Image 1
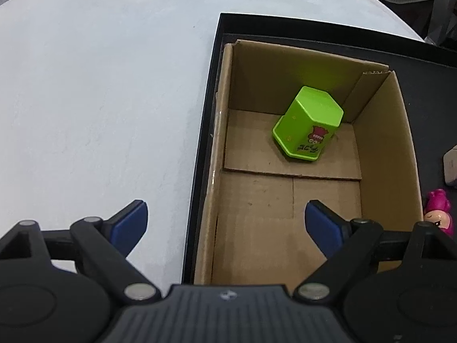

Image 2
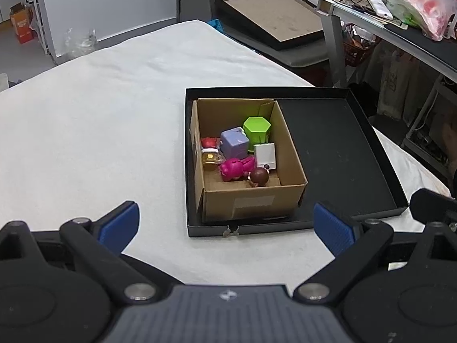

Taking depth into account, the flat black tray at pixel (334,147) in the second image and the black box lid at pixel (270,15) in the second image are 68.8 centimetres apart.
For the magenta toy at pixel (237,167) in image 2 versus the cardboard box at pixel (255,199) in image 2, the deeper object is the magenta toy.
